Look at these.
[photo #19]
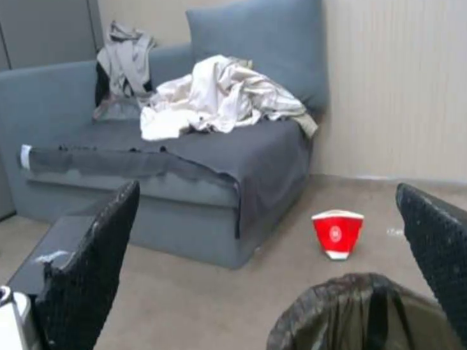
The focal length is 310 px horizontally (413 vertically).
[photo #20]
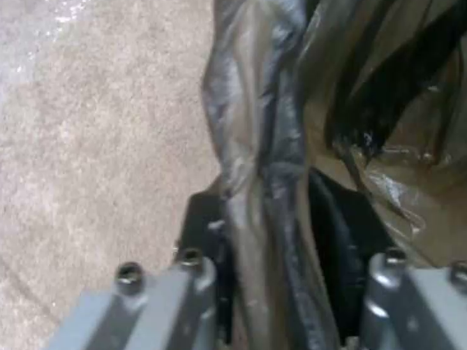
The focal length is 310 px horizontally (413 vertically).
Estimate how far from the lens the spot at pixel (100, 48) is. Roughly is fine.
It's 383 millimeters away.
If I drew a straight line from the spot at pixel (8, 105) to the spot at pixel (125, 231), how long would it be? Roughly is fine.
That's roughly 177 millimeters.
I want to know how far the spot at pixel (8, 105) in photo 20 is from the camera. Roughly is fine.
357 millimeters.
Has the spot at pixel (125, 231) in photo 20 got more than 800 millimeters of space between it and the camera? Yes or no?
No
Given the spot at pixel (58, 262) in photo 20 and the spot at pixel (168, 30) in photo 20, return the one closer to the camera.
The spot at pixel (58, 262) in photo 20, I think.
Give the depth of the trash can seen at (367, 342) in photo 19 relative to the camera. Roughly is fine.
The depth is 410 millimeters.
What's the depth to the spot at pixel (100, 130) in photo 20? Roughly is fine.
It's roughly 360 millimeters from the lens.
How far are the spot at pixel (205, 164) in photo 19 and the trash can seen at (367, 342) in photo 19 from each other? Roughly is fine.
Best guess: 591 millimeters.
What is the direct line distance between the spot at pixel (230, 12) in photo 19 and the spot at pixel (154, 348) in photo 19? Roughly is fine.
1093 millimeters
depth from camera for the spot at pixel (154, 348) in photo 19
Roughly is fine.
Around 746 millimeters.
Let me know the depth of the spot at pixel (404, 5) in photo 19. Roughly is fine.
Maybe 1255 millimeters.
